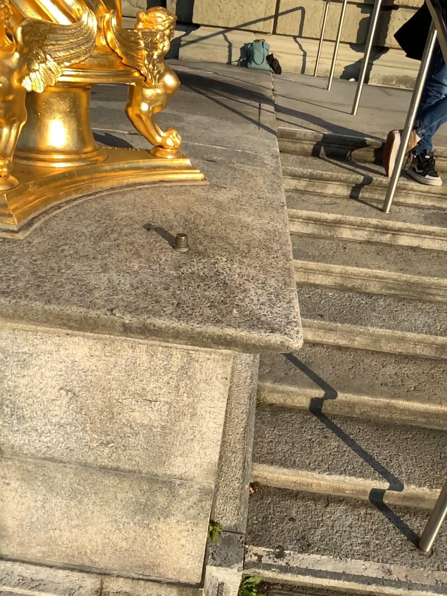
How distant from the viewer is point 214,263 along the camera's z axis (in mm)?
1115

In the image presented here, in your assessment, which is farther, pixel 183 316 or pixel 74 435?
pixel 74 435

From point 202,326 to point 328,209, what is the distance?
1966 mm

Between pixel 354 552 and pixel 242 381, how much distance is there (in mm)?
829

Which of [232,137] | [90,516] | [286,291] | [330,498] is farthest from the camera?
[232,137]

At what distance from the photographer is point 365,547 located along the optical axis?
5.45 ft

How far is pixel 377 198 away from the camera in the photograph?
281cm

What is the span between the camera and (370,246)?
2561mm

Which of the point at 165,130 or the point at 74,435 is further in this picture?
the point at 165,130

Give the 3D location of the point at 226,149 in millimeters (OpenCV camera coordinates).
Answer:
(14, -611, 2131)

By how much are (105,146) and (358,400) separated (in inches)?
53.4

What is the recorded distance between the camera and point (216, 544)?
1.53 metres

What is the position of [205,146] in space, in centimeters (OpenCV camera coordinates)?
(-8, -61, 211)

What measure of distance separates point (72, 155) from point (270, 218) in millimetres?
592

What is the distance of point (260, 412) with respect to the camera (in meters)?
2.03

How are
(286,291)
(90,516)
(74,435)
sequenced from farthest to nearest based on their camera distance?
(90,516), (74,435), (286,291)

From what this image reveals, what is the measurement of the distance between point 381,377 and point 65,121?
5.11 ft

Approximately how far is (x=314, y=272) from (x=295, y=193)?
2.04 feet

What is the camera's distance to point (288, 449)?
72.4 inches

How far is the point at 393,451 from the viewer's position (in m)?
1.89

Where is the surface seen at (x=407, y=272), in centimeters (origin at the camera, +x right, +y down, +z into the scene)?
(91, -9, 244)

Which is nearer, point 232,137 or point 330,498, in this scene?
point 330,498

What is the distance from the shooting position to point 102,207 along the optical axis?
133 cm
